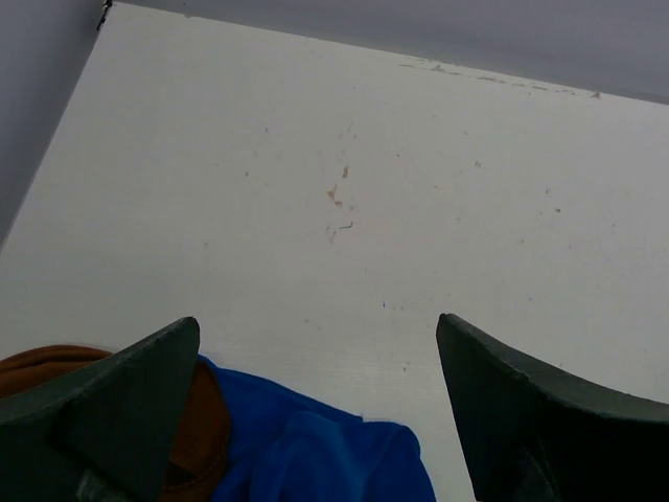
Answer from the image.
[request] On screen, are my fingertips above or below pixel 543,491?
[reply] above
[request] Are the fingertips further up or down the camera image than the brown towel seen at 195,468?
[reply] up
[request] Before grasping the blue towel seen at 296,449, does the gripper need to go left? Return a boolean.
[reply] true
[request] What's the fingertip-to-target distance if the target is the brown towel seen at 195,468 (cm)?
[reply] 21.4 centimeters
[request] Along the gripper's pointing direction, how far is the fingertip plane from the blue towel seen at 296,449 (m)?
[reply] 0.007 meters
